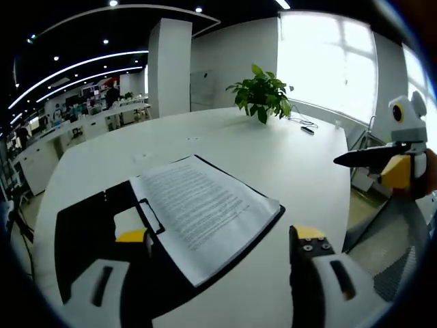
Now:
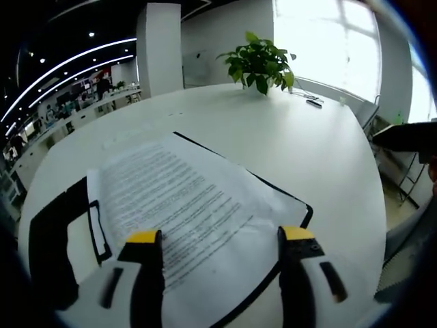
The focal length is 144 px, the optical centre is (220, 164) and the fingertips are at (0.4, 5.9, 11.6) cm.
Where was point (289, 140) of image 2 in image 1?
[284, 162]
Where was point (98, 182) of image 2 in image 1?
[144, 186]
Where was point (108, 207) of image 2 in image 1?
[158, 202]
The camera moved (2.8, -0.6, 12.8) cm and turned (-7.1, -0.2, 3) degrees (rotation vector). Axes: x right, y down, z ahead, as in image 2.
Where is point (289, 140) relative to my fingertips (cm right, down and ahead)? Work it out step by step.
Same point in image 1: (284, 162)
Lens distortion: too large to triangulate
Depth by eye: about 28.7 cm
Right of the camera: about 15.3 cm
Down from the camera: about -5.2 cm
Offset = (right, down, depth) - fingertips = (15.3, -5.2, 28.7) - (0.4, 5.9, 11.6) = (14.9, -11.1, 17.1) cm
Between the fingers? no
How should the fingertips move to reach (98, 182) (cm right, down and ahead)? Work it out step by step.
Same point in image 1: (144, 186)
Lens distortion: too large to triangulate
Depth by eye: about 17.3 cm
Right of the camera: about -20.0 cm
Down from the camera: about 3.1 cm
Offset = (right, down, depth) - fingertips = (-20.0, 3.1, 17.3) - (0.4, 5.9, 11.6) = (-20.4, -2.8, 5.7) cm
Between the fingers? no
